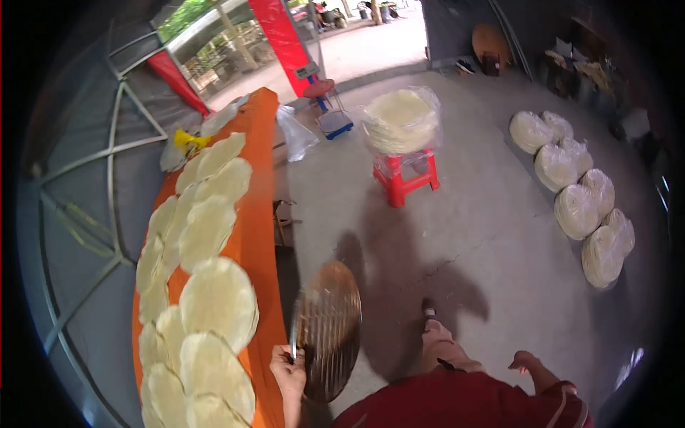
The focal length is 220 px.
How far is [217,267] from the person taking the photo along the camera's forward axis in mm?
650

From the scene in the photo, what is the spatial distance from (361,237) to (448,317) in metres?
0.717

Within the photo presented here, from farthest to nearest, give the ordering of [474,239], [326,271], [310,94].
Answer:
[310,94], [474,239], [326,271]

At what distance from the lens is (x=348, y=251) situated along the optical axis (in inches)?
51.33

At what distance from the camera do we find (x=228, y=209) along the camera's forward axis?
79.7cm

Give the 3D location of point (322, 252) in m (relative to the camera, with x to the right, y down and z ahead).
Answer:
(-0.182, 0.243, 1.399)

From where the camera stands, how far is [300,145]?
74.94 inches

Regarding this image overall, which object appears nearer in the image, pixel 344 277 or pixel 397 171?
pixel 344 277

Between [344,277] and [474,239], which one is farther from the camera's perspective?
[474,239]

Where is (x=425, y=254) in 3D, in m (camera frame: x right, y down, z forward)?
(0.434, 0.232, 1.212)

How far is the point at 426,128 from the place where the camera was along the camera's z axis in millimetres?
981

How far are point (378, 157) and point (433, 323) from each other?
3.182 feet

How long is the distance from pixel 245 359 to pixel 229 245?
0.399m

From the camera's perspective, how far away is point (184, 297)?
1.978 ft

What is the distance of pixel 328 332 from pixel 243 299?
30.0cm

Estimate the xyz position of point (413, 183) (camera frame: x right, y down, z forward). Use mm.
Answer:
(396, -200, 1351)

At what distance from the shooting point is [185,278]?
654 millimetres

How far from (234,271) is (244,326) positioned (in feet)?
0.608

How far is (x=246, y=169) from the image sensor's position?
2.913 feet

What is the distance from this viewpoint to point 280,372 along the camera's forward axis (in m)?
0.288

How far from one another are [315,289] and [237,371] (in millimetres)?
369

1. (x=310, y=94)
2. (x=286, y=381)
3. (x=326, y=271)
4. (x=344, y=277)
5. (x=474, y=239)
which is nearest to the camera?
(x=286, y=381)
